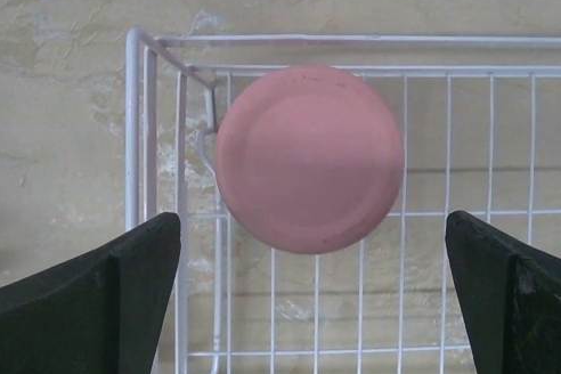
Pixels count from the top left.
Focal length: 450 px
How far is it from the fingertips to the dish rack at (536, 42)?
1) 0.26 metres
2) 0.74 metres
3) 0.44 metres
1
